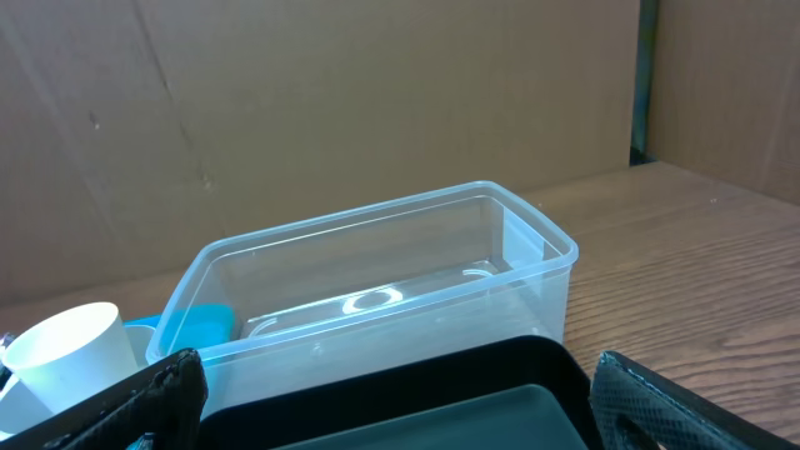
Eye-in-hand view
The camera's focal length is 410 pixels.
How far left or right of the fingertips is the cup @ (x=70, y=358)? (Unit: m)
Answer: 0.238 m to the left
Checking: how far is the cup @ (x=70, y=358) from my camera right now? (Unit: m)
Answer: 0.292 m
